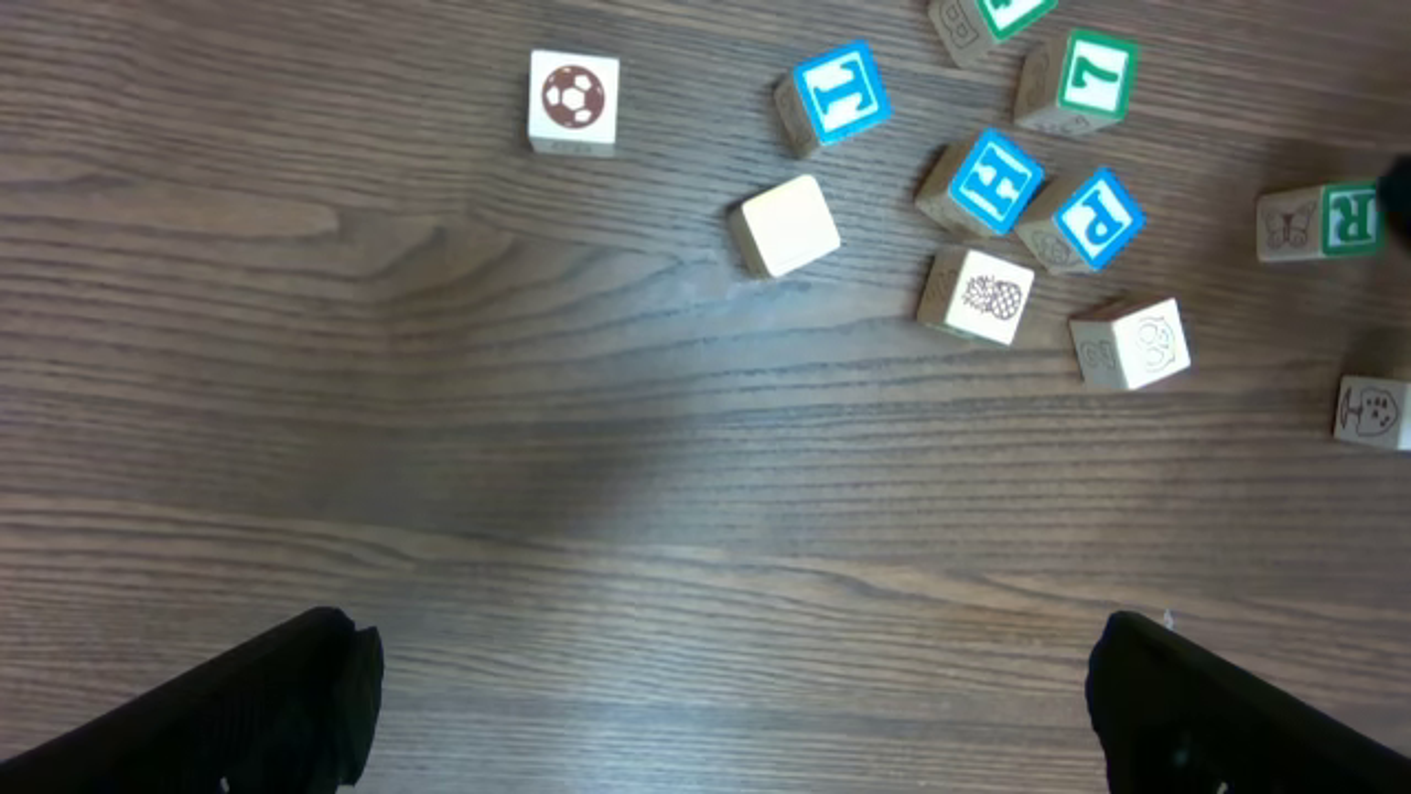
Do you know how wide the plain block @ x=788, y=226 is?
Looks like 3.8 cm.
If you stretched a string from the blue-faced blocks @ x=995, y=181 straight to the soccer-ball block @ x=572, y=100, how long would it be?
The distance is about 16.1 cm.
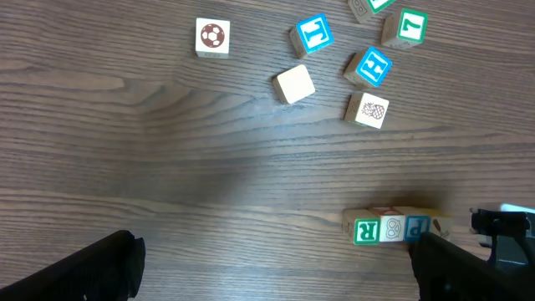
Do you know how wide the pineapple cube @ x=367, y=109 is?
Looks like 4.0 cm.
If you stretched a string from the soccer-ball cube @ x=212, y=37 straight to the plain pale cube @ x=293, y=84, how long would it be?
The distance is about 8.7 cm.
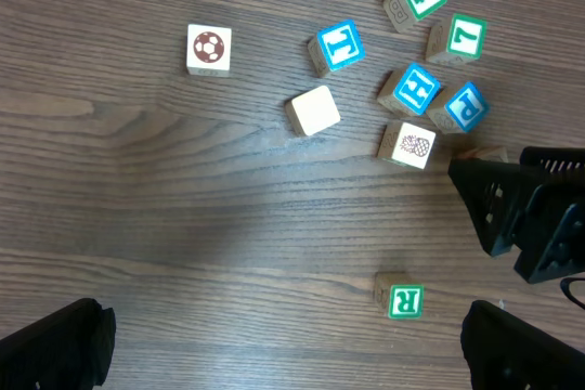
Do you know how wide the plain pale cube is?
Looks like 3.7 cm.
